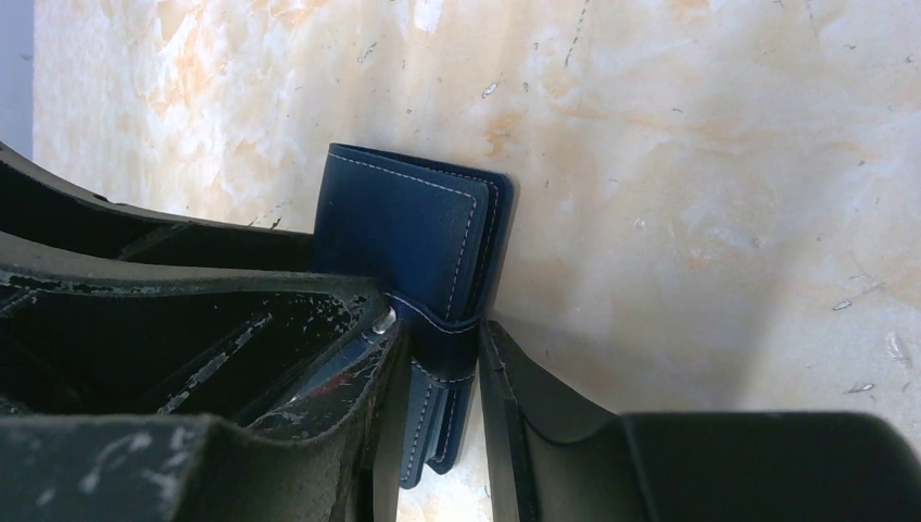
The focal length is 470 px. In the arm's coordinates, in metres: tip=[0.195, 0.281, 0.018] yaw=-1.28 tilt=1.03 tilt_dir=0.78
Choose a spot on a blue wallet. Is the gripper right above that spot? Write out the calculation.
Blue wallet: at (414, 212)
Spot straight below the gripper: (448, 328)
Offset right in the picture ≈ -0.010 m
Offset up in the picture ≈ 0.036 m
Picture right, in the arm's axes = (cos(yaw), sin(yaw)) = (cos(-1.28), sin(-1.28)) = (0.287, -0.958)
Picture up, in the arm's axes = (-sin(yaw), cos(yaw)) = (0.958, 0.287)
Move = offset right × picture right + offset up × picture up = -0.010 × (0.287, -0.958) + 0.036 × (0.958, 0.287) = (0.032, 0.020) m
Goal = tip + move = (0.195, 0.281) + (0.032, 0.020) = (0.227, 0.301) m
Length of the move = √(0.032² + 0.020²) = 0.038 m
Lined up (within 0.02 m)? 0.038 ≥ 0.02, so no
